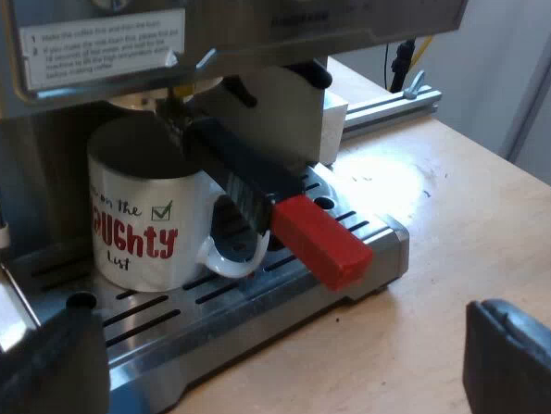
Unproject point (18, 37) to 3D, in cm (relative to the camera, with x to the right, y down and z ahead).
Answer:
(-9.3, -6.1, 20.6)

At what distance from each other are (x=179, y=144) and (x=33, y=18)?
0.102 meters

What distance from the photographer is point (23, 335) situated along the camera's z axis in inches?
13.59

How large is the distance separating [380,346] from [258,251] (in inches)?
5.64

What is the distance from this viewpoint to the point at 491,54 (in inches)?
56.74

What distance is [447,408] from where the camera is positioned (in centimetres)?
40.8

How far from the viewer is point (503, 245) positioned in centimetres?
57.9

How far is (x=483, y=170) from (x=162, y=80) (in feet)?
1.780

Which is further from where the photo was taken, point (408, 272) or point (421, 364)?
point (408, 272)

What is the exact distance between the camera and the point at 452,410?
40.8 centimetres

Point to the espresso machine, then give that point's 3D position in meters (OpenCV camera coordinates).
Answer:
(278, 20), at (0.001, -0.092, 0.281)

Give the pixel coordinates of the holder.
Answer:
(241, 169)

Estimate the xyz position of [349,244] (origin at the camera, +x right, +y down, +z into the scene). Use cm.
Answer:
(3.1, 1.6, 23.6)

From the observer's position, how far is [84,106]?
1.175ft

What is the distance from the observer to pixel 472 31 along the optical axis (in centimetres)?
145.7

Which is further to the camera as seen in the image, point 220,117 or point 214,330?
point 220,117

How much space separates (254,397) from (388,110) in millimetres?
462

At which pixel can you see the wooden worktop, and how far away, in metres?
[453, 216], 0.611 metres

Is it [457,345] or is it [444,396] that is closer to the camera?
[444,396]

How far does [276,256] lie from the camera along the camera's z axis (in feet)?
1.414

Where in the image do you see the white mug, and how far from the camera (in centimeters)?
[148,224], 34.6 centimeters
